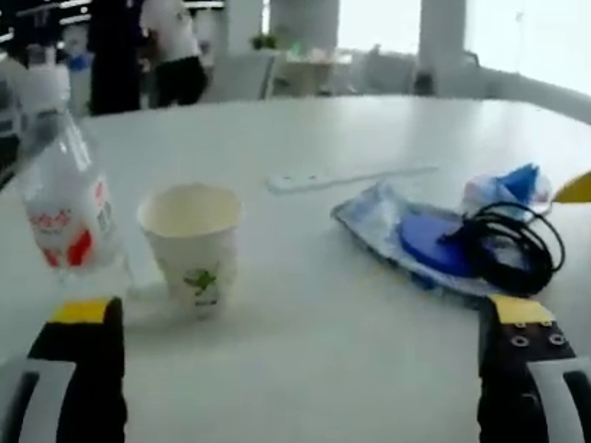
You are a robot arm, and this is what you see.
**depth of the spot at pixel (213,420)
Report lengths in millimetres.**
Estimated at 143 mm.

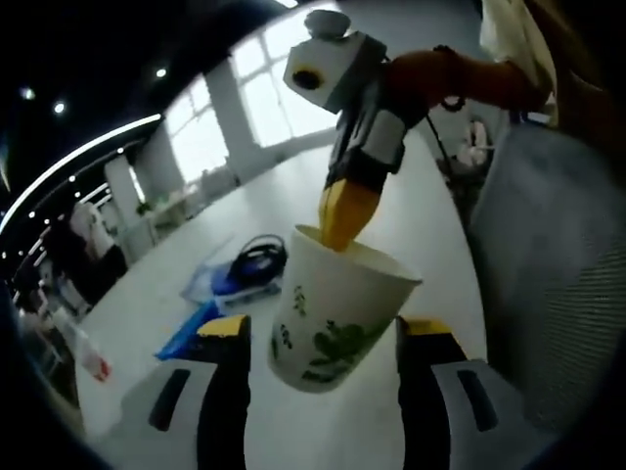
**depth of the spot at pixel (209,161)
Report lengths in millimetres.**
Estimated at 3285 mm.

